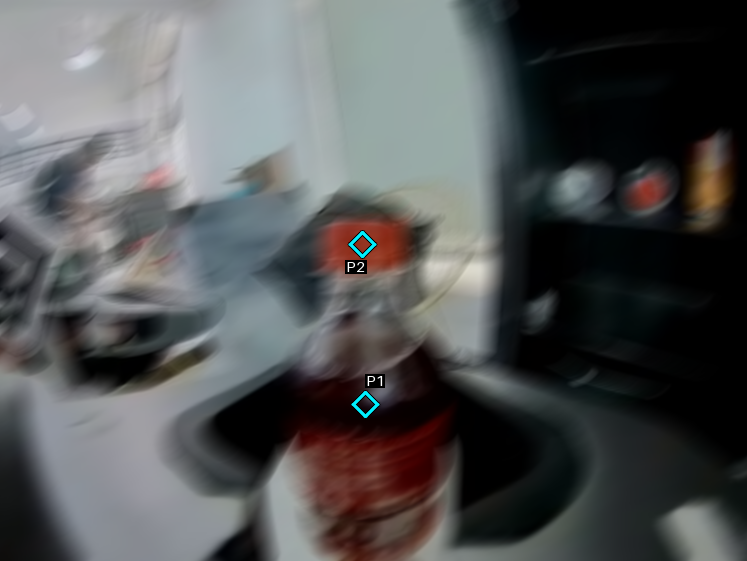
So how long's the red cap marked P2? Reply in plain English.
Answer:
Along its longest axis, the red cap marked P2 measures 1.3 in.
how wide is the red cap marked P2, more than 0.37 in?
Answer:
Yes
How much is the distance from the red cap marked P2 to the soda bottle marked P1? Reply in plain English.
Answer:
The red cap marked P2 and the soda bottle marked P1 sit about 2.3 in from each other.
